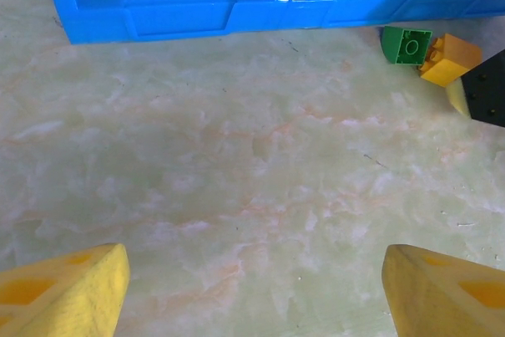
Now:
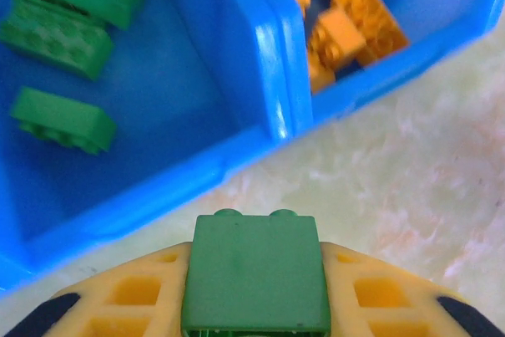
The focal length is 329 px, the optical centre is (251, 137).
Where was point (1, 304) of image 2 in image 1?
[232, 40]
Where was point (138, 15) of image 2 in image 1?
out of view
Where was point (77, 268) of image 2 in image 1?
[280, 38]
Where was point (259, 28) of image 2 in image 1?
out of view
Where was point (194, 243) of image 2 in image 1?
moved
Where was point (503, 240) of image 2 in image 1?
out of view
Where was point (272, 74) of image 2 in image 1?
out of view
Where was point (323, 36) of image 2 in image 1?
out of view
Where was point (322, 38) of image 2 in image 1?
out of view
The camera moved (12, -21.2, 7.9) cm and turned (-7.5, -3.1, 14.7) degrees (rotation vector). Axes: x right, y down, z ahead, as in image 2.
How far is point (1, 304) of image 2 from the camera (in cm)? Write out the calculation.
Match in image 1: (232, 40)
Lens distortion: small
Without the rotation = (232, 40) rotated by (7.5, 3.1, -14.7) degrees = (218, -2)
Disparity in y = -2 - 304 = -306 px
Pixels from centre = -2 - 137 = -139 px
Depth = (focal length × move down - pixels from centre × move ahead) / disparity = (329 × (-21.2) - (-139) × 7.9) / (-306) = (-6974.8 - (-1098.1)) / (-306) = -5876.7 / (-306) = 19.2 cm
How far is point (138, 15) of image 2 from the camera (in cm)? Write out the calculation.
Match in image 1: out of view, so can't triangulate
Estimated depth ≈ 24.4 cm
